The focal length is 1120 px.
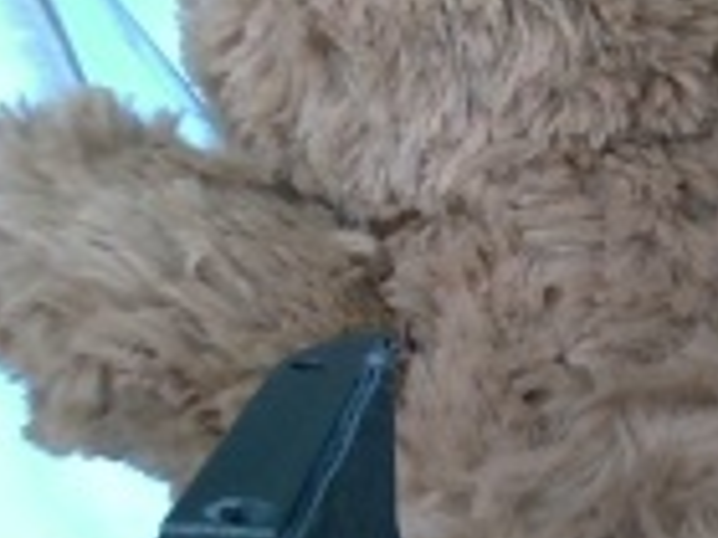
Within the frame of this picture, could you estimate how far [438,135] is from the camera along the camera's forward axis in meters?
0.166

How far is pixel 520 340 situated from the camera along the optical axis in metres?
0.152

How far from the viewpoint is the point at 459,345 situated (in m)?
0.157

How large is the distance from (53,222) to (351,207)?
4.2 centimetres

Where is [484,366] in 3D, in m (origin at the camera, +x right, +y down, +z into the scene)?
(0.018, 0.014, 0.154)

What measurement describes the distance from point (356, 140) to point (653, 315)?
0.174ft

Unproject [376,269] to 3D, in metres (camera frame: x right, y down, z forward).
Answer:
(0.003, 0.000, 0.170)

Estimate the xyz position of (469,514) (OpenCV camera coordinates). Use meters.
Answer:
(0.015, 0.033, 0.148)

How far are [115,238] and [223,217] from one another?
1.5 centimetres

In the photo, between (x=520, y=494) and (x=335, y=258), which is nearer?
(x=520, y=494)

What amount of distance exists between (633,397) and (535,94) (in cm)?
4.7

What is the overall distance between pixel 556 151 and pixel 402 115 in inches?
0.94

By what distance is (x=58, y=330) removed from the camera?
0.500ft

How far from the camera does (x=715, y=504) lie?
135 millimetres

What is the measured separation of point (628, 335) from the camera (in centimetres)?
14.7

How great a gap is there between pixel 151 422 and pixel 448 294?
4.4 centimetres

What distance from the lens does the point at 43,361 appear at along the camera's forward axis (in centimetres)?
15.3

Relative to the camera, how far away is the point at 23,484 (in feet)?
1.104

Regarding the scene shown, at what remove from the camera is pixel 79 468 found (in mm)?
335
